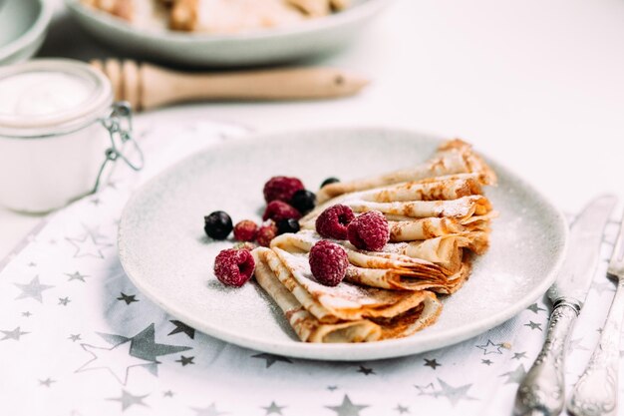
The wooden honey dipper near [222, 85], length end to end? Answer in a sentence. The actual length of the wooden honey dipper near [222, 85] is close to 0.205 meters.
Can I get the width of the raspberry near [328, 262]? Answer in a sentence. The raspberry near [328, 262] measures 0.020 meters across.
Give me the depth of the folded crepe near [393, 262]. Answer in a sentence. The scene depth at the folded crepe near [393, 262] is 0.583 meters.
